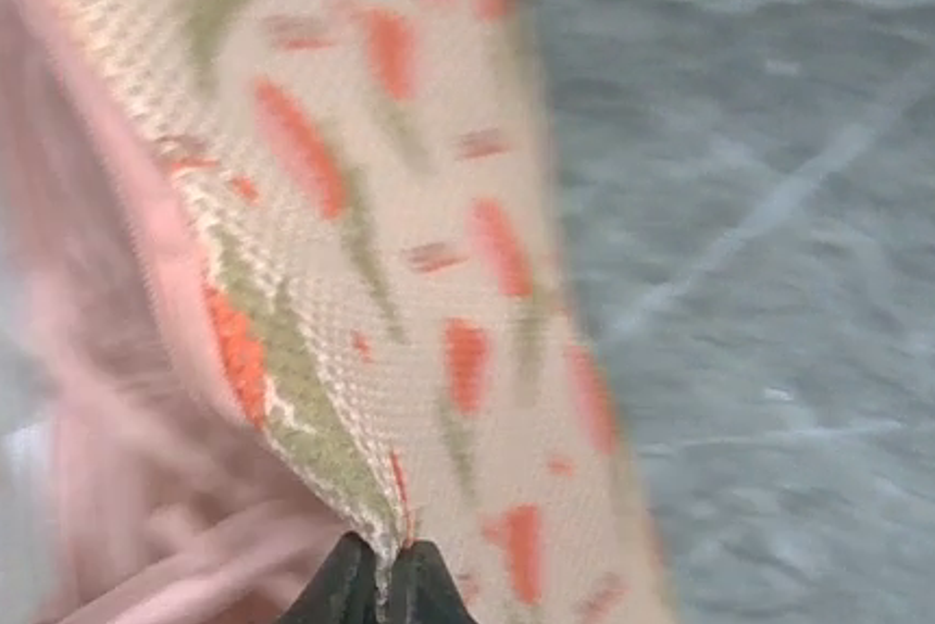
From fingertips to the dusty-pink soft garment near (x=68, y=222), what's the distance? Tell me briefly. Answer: That's about 15.5 centimetres.
